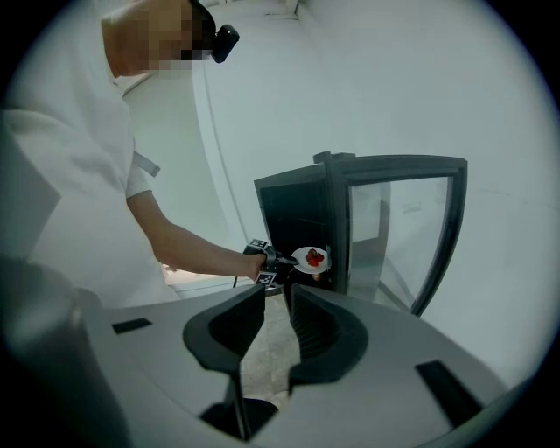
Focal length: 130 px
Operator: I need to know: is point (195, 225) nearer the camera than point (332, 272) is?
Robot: no
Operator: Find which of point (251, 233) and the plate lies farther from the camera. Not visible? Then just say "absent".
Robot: point (251, 233)
